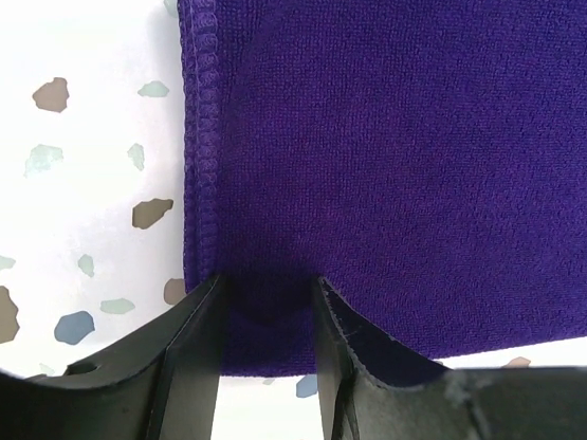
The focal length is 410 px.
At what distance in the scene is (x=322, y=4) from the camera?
0.395 feet

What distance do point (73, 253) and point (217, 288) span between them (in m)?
0.052

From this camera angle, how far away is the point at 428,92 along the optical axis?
0.449ft

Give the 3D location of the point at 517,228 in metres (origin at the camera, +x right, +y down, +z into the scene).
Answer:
(0.090, 0.004, 0.164)

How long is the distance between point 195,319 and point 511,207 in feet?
0.418

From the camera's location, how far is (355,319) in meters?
0.101

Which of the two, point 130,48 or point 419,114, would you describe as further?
point 419,114

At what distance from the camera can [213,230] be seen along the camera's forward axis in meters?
0.138

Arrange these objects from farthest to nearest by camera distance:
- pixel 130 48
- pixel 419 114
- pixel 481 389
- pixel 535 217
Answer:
pixel 535 217, pixel 419 114, pixel 130 48, pixel 481 389

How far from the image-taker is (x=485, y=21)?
131 millimetres

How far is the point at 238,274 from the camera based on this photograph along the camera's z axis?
0.478 ft

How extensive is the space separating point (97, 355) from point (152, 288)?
0.070 meters

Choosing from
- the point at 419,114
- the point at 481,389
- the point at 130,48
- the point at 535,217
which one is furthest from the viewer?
the point at 535,217

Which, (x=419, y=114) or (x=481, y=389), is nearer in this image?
(x=481, y=389)

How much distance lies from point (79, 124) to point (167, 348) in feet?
0.253

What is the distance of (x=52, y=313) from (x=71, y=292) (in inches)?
0.44

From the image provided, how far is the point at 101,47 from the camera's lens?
0.377 feet

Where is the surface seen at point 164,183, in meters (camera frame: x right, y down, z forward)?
(-0.042, -0.012, 0.134)

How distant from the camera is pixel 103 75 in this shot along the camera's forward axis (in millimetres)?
118

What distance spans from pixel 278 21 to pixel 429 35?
49 millimetres

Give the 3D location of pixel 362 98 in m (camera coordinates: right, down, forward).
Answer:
(0.022, -0.039, 0.133)

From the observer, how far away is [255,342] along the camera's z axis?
0.157m

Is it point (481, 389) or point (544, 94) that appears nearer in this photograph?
point (481, 389)
